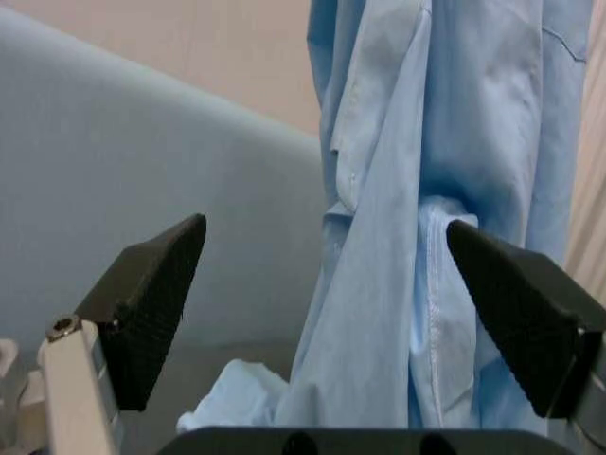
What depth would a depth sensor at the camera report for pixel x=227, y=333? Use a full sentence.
Measured from the camera, pixel x=227, y=333 is 66cm away.
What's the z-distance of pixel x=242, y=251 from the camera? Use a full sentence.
Seen from the camera, pixel x=242, y=251 lies at a depth of 64cm.
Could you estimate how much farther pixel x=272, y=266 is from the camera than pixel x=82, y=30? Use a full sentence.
From the viewpoint, pixel x=272, y=266 is farther than pixel x=82, y=30 by approximately 20cm.
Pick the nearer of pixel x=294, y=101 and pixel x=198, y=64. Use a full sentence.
Looking at pixel x=294, y=101 and pixel x=198, y=64, the camera sits closer to pixel x=198, y=64.
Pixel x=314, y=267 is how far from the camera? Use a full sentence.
The camera's distance to pixel x=314, y=267 comes out to 74cm.
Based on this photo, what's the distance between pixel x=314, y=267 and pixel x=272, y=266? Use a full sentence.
As the crow flies, pixel x=314, y=267 to pixel x=272, y=266 is 11cm.
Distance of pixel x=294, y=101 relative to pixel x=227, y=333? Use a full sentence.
Pixel x=294, y=101 lies at a distance from pixel x=227, y=333 of about 42cm.
